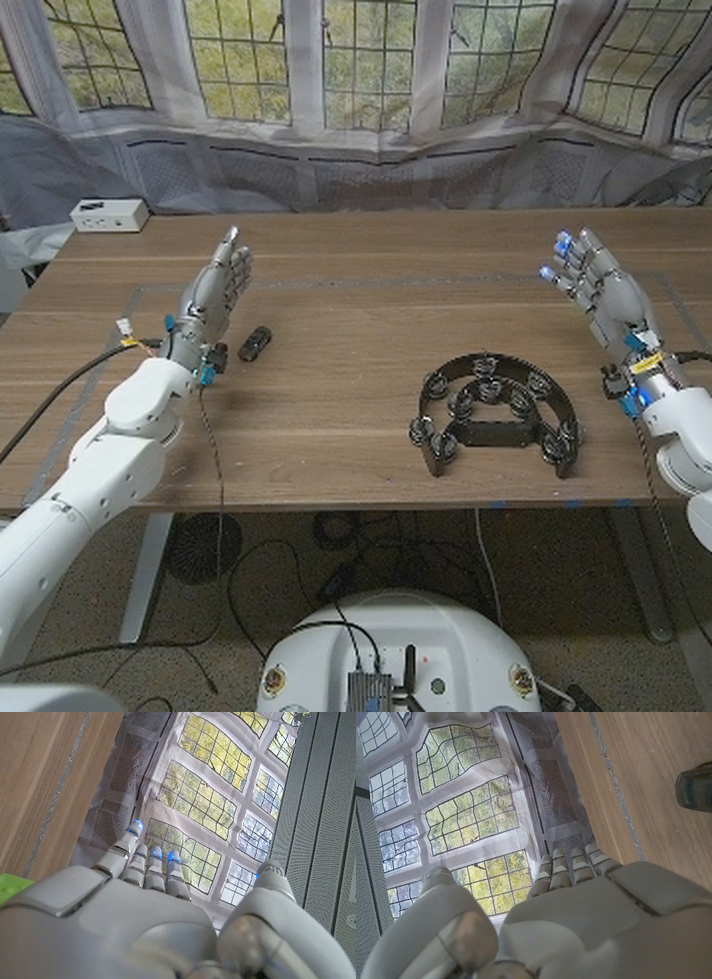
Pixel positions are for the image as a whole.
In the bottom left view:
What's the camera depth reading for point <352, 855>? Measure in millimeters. about 1146 mm
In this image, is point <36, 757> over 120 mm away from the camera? yes
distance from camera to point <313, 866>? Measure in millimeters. about 1354 mm
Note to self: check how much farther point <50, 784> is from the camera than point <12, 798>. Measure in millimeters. about 80 mm
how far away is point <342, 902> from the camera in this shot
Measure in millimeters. about 1106 mm
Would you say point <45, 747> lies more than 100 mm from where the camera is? yes
